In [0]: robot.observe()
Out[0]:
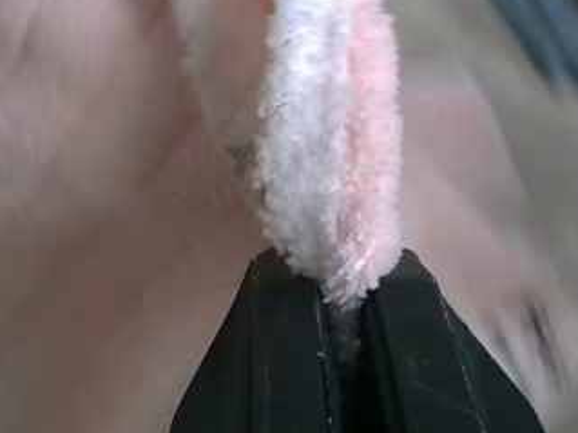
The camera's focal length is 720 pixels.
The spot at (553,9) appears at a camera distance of 42 cm.
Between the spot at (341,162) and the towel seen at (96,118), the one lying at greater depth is the towel seen at (96,118).
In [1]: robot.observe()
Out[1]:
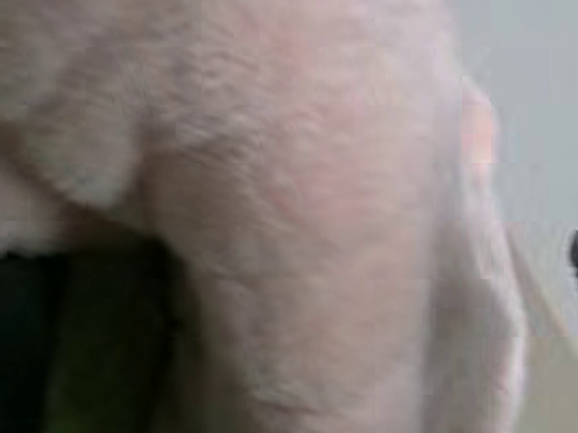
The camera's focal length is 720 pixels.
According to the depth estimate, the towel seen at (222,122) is 6 cm from the camera.
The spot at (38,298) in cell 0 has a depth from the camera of 12 cm.
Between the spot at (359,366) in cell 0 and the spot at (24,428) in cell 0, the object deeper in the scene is the spot at (24,428) in cell 0.
